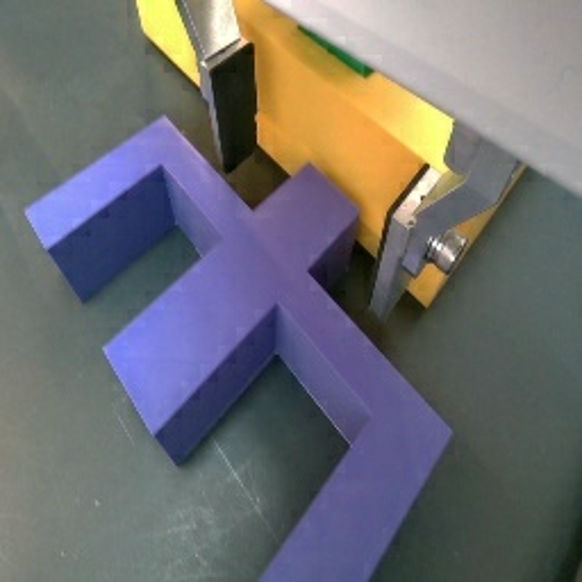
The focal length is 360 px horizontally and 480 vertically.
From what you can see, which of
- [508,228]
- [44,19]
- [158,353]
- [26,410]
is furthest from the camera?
[44,19]

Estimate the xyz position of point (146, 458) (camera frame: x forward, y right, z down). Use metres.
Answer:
(0.131, -0.051, 0.047)

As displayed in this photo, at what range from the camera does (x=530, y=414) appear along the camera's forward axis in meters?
0.142

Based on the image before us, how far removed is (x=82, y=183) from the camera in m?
0.147

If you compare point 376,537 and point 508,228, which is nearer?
point 376,537

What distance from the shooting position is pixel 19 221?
17.6 centimetres

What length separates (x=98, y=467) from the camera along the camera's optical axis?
0.130m

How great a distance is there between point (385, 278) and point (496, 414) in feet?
0.217

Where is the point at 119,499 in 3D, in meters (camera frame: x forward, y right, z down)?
(0.126, -0.059, 0.056)

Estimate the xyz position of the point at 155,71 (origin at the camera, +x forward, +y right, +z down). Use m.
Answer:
(0.230, -0.084, -0.107)

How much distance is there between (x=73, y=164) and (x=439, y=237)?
0.619 ft

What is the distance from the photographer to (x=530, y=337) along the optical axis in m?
0.157

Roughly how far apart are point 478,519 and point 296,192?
0.377 ft

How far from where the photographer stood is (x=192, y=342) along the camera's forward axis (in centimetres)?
11.9

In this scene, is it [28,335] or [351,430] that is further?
[28,335]

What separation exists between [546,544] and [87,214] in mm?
193

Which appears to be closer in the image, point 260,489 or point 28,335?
point 260,489

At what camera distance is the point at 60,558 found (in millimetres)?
118

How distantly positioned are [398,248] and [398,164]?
30mm

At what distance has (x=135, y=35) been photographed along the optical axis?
0.246 meters

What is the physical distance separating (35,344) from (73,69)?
0.498 ft

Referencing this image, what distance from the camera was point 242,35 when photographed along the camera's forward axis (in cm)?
16.5

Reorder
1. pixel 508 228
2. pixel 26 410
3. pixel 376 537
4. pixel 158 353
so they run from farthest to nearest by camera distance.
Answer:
pixel 508 228, pixel 26 410, pixel 158 353, pixel 376 537
